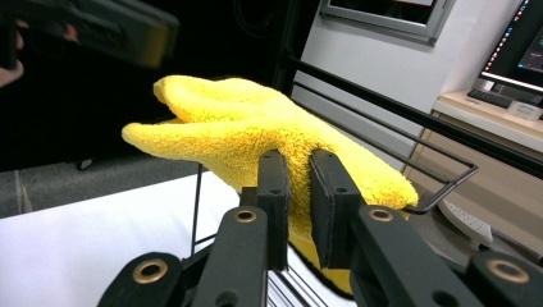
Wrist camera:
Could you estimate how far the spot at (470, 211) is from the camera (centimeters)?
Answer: 120
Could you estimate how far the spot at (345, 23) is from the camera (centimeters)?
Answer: 142
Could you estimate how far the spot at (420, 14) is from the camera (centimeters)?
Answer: 116
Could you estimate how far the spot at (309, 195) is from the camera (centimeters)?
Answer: 10
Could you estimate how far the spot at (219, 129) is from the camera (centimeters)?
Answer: 13
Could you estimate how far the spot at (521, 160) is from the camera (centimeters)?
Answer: 77
